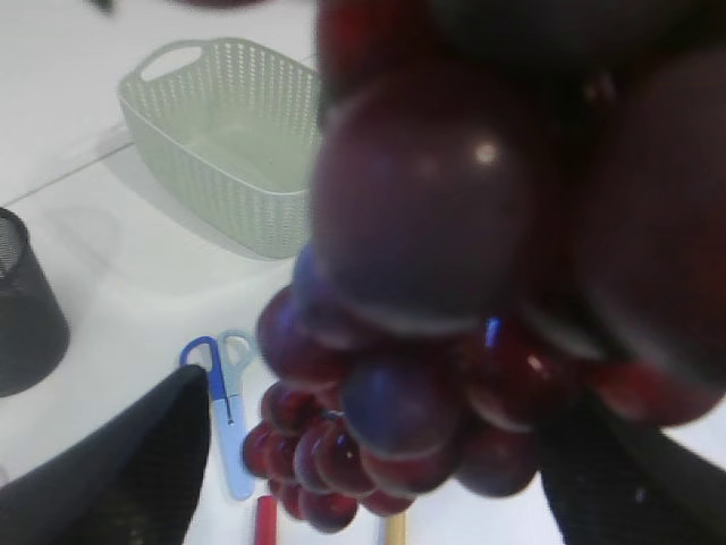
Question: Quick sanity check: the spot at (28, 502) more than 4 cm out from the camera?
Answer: Yes

